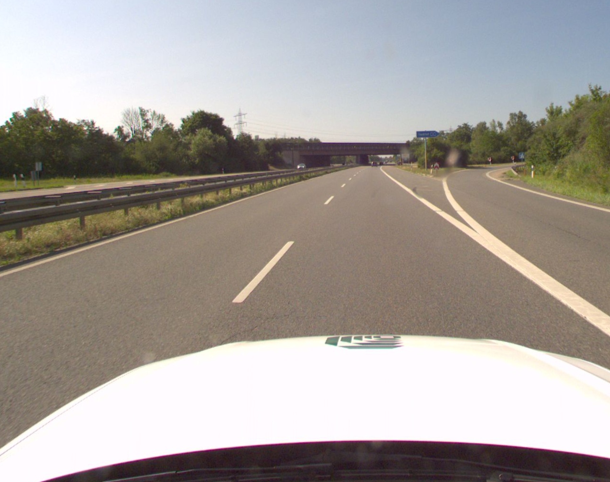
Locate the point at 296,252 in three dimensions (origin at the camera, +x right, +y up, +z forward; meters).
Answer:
(-0.10, -0.16, 8.07)

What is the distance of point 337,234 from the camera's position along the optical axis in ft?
32.4

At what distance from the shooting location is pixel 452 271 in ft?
21.1

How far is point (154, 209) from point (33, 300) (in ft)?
34.2

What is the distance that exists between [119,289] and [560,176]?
33.1 m

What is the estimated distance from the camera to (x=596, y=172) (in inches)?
986

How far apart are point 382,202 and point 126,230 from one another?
28.8ft

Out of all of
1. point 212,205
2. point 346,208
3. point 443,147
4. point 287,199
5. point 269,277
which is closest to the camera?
point 269,277

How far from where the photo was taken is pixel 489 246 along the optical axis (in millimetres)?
7927

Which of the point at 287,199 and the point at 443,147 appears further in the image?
the point at 443,147

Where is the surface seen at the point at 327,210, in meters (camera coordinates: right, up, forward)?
(0.79, 0.97, 14.67)

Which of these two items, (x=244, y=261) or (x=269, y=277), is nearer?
(x=269, y=277)

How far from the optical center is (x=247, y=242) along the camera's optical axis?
359 inches

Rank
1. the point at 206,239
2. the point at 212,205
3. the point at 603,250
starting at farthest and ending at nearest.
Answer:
the point at 212,205
the point at 206,239
the point at 603,250

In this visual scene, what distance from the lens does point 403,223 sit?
36.4 feet

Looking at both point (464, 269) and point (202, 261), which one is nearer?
point (464, 269)

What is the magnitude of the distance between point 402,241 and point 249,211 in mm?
7187

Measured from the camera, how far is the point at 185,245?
9.04m

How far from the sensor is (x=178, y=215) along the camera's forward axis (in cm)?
1469

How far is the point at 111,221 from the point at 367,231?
652 cm

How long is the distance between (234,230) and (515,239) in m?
6.06

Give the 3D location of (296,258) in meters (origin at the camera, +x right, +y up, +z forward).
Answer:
(-0.09, -0.24, 7.63)

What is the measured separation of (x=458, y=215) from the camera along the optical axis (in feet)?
40.6
